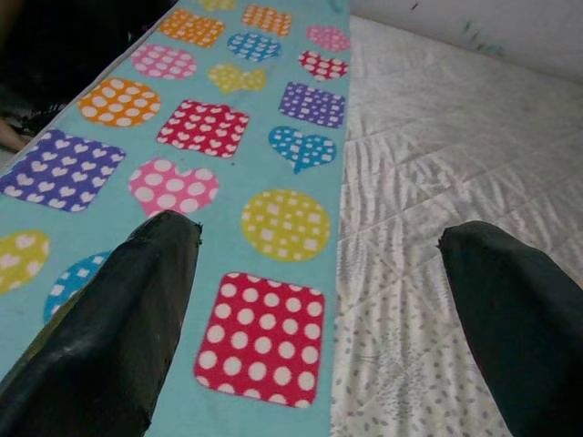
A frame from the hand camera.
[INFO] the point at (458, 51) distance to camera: 1152 millimetres
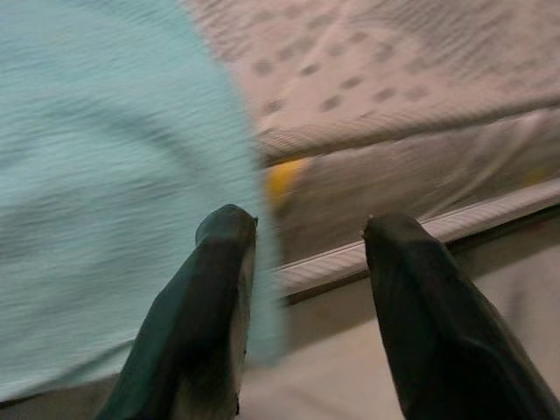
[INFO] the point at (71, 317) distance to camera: 107 millimetres
